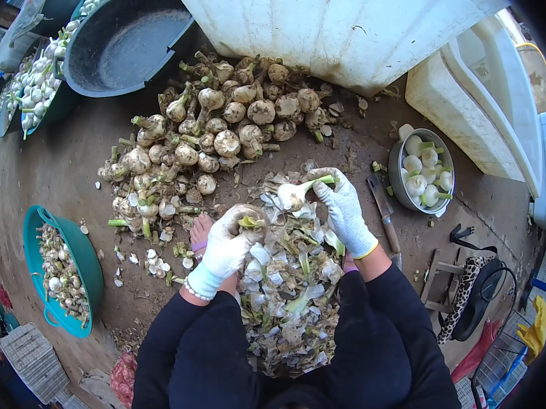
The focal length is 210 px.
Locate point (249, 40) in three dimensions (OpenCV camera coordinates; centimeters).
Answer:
(-4.6, -37.6, 37.3)

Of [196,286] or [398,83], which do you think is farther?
[398,83]

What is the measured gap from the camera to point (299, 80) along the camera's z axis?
450mm

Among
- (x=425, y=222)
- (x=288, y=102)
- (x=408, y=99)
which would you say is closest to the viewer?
(x=288, y=102)

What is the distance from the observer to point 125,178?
1.605ft

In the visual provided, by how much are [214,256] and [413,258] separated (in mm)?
613

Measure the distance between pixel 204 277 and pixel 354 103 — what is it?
0.567 meters

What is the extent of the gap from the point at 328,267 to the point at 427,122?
0.561 m

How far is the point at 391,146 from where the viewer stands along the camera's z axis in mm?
523

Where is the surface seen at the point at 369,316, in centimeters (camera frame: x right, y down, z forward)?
(15.4, 17.4, 27.0)

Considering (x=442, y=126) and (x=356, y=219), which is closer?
(x=356, y=219)

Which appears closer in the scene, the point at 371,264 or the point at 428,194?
the point at 371,264

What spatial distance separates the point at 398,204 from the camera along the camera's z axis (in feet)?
1.769

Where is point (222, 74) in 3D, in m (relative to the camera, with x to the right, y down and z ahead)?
(-0.115, -0.317, 0.428)

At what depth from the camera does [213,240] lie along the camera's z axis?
0.276 meters

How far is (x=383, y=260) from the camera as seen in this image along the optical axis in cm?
30.3

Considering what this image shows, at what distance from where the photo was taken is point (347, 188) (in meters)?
0.324

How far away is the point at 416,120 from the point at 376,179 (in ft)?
0.850

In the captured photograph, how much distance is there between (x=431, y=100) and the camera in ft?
1.334

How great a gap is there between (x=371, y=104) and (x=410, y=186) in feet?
0.842

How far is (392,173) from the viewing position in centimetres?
50.7

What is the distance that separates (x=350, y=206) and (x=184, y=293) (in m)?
0.287

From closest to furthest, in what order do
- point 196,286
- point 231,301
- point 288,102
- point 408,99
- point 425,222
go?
point 196,286
point 231,301
point 288,102
point 408,99
point 425,222
